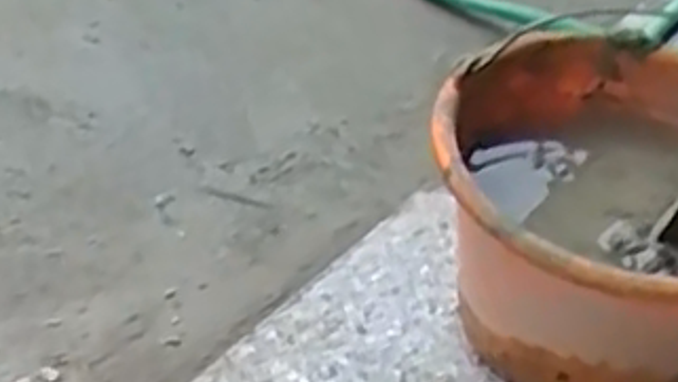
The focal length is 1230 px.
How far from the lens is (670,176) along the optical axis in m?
0.795

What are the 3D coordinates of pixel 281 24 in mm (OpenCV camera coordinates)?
(-52, -153, 1123)

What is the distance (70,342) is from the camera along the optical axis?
78.7 cm

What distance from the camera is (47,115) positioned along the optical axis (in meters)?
0.996

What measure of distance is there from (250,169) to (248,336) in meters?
0.186

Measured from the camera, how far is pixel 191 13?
3.740 ft

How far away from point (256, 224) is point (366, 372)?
15.2 centimetres

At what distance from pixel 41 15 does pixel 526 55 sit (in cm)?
51.4

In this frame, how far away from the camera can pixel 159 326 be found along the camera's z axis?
0.806 m

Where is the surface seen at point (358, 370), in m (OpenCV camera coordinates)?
(0.012, 0.116, 0.797)

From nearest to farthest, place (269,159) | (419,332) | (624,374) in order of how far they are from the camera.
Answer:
(624,374) → (419,332) → (269,159)

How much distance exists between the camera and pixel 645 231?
0.760 meters

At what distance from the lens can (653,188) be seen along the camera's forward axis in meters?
0.795

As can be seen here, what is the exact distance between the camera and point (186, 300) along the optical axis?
0.827 metres

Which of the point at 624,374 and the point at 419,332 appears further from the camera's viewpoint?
the point at 419,332

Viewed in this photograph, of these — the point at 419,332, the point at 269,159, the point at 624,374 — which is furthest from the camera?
the point at 269,159

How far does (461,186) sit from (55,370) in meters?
0.276

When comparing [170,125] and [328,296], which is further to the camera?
[170,125]

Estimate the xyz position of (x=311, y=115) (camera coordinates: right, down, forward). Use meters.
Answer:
(-0.023, -0.063, 1.014)

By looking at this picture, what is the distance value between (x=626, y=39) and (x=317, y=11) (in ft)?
1.181

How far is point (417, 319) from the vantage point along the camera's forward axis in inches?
33.17

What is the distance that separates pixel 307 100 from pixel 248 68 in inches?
2.80

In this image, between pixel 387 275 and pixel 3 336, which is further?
pixel 387 275
